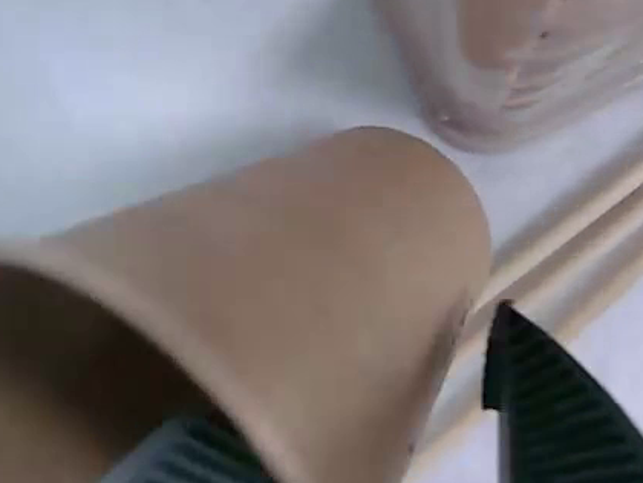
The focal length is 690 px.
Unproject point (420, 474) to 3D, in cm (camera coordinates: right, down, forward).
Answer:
(2.6, 6.1, 18.3)

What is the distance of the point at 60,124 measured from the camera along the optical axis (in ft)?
0.66

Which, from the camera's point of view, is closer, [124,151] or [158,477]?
[158,477]

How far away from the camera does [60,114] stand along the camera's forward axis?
0.661ft

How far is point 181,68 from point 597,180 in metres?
0.12

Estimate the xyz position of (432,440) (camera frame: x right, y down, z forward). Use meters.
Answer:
(0.029, 0.052, 0.182)

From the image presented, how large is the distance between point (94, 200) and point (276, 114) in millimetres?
56

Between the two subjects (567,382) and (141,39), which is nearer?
(567,382)

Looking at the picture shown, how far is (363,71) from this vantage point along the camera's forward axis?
187 mm

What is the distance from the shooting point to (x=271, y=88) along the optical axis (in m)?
0.19

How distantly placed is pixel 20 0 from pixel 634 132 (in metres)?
0.17

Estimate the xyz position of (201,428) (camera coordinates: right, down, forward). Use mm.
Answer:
(-17, 26, 101)

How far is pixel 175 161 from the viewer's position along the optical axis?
0.20 metres

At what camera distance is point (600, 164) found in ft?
0.57

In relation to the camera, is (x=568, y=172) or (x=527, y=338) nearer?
(x=527, y=338)

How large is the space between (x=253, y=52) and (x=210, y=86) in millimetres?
15

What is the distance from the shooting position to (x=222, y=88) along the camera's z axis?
194mm

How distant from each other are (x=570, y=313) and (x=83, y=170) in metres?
0.14

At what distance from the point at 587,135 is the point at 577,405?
94 millimetres

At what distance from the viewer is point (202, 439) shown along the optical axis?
3.91 inches

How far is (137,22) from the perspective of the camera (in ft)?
0.65
